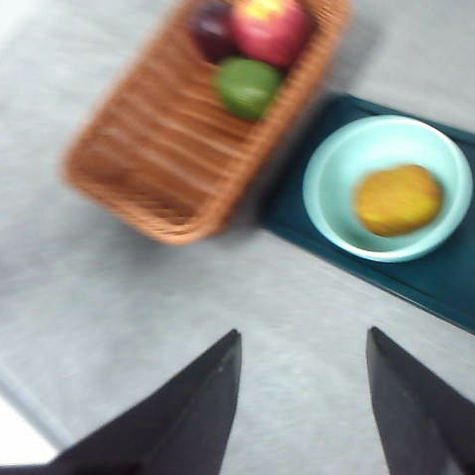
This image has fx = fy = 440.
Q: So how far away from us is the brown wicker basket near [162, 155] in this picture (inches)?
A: 19.0 in
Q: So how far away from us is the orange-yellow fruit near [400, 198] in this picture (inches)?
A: 13.6 in
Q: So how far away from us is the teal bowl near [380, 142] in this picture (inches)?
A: 15.0 in
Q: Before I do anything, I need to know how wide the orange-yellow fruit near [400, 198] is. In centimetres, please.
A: 6.6 cm
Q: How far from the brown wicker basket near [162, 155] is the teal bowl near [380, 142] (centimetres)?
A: 24.0 cm
